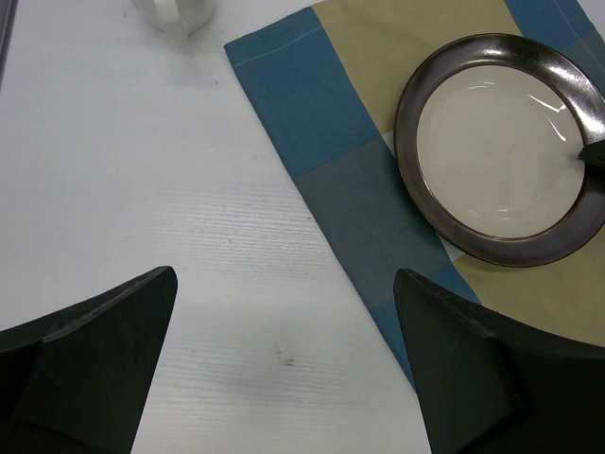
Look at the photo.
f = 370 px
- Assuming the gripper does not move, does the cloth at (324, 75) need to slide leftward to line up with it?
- Yes
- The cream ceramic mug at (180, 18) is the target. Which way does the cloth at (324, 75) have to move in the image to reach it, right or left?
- Left
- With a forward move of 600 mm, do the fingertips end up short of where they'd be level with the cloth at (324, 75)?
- No
